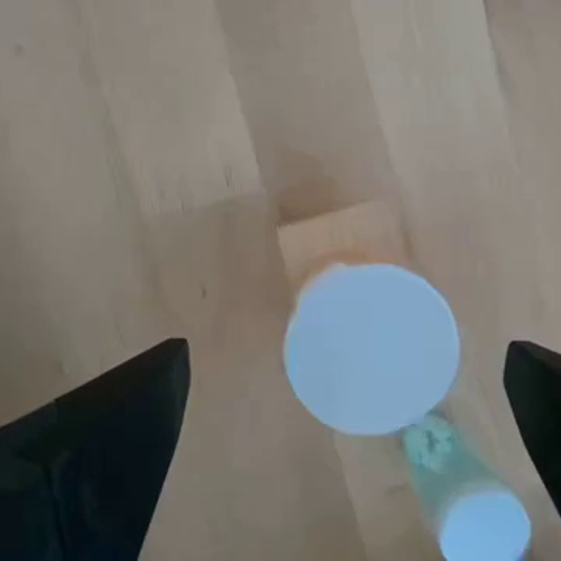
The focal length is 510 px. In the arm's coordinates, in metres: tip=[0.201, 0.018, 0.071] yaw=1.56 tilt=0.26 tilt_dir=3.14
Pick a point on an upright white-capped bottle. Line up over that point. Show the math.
Upright white-capped bottle: at (371, 346)
Spot straight below the gripper: (342, 346)
Error right in the picture ≈ 0.008 m
Error up in the picture ≈ 0.000 m
Picture right, in the arm's axes = (cos(yaw), sin(yaw)) = (cos(1.56), sin(1.56)) = (0.011, 1.000)
Picture up, in the arm's axes = (-sin(yaw), cos(yaw)) = (-1.000, 0.011)
Move = error right · picture right + error up · picture up = 0.008 · (0.011, 1.000) + 0.000 · (-1.000, 0.011) = (0.000, 0.008) m
New position = tip + move = (0.201, 0.018) + (0.000, 0.008) = (0.201, 0.026) m
Distance to move = √(0.000² + 0.008²) = 0.008 m
Lined up to begin with (within 0.02 m)? 0.008 < 0.02, so yes
